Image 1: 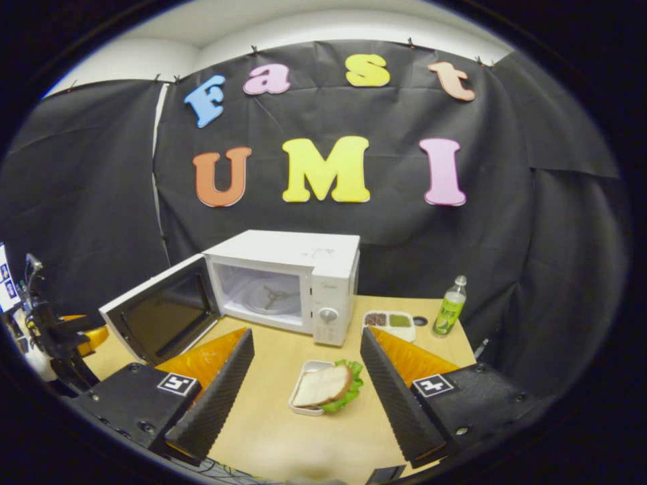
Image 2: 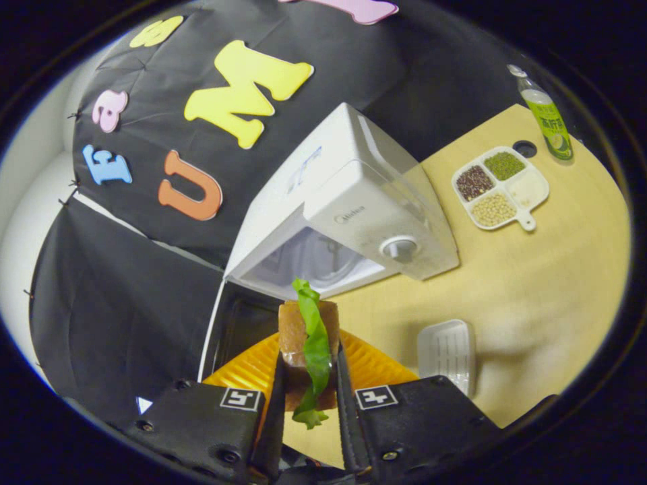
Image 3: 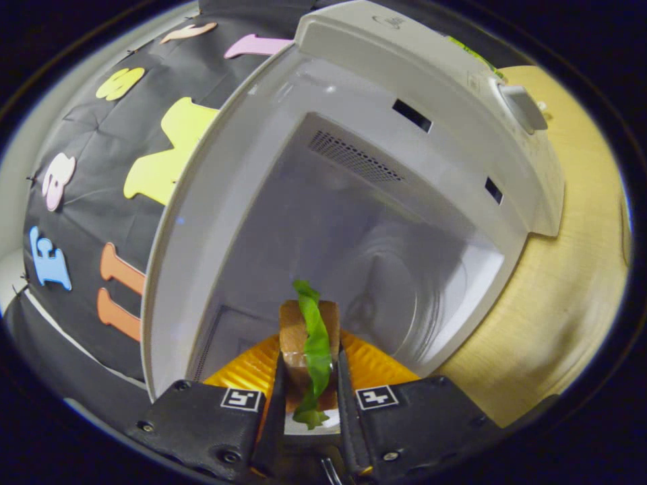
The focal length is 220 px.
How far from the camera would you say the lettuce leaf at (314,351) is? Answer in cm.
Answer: Somewhere near 9.9 centimetres.
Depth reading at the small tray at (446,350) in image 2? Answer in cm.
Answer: That's 24.6 centimetres.
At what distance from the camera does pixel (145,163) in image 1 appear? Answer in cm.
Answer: It's about 77.1 centimetres away.
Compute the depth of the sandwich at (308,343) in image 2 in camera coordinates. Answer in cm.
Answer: The depth is 10.3 centimetres.
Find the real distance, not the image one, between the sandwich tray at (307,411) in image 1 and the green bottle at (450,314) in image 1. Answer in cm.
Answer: Roughly 43.0 centimetres.
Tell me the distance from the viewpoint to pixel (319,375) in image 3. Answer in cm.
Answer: Looks like 9.2 centimetres.
